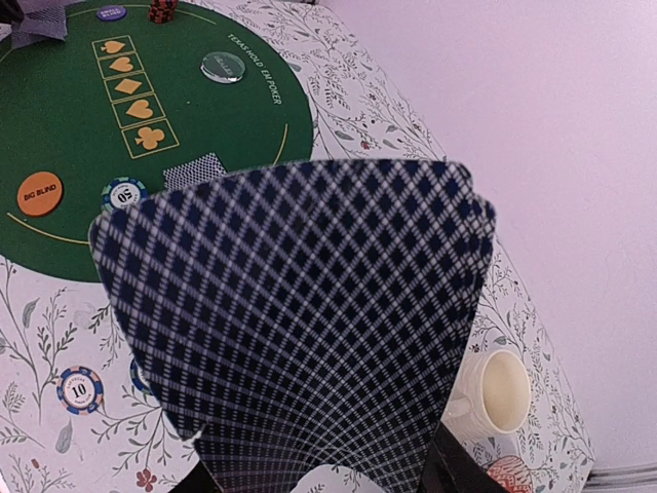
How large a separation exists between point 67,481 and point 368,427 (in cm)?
27.7

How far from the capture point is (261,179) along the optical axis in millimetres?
46

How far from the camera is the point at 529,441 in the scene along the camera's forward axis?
39.6 cm

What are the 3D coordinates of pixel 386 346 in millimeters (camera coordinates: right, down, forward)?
(10, 18, 61)

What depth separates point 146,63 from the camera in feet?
1.21

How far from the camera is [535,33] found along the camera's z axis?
0.38m

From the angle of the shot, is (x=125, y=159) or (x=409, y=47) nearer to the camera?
(x=125, y=159)

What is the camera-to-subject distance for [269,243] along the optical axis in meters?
0.05

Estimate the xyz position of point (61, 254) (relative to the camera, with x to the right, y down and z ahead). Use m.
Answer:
(-0.238, 0.009, 0.245)

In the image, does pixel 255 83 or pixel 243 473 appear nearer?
pixel 243 473

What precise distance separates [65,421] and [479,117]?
25.36 inches

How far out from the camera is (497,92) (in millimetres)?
466

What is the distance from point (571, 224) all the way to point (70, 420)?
25.07 inches

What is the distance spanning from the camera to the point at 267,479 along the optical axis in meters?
0.07

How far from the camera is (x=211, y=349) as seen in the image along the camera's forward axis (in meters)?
0.05

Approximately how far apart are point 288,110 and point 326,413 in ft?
1.42

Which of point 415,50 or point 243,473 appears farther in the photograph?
point 415,50
